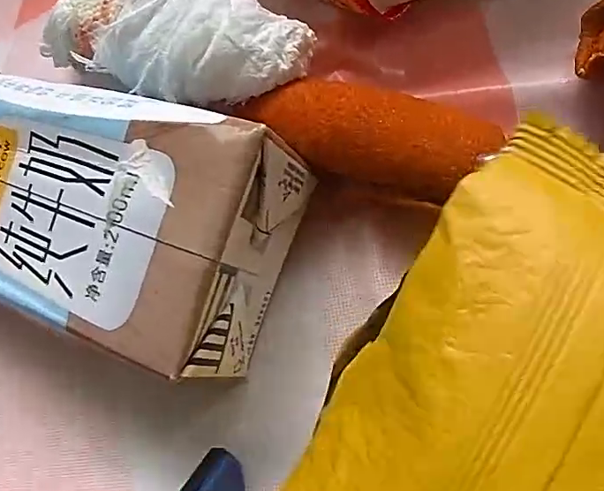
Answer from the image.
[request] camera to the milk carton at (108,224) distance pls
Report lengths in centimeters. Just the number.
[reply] 10
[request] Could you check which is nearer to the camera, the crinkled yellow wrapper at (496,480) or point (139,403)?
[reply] crinkled yellow wrapper at (496,480)
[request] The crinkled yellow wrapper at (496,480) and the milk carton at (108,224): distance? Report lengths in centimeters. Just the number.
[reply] 8
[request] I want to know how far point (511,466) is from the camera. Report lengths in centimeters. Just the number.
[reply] 8
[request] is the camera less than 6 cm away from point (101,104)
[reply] no
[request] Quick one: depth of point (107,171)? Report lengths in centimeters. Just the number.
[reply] 10
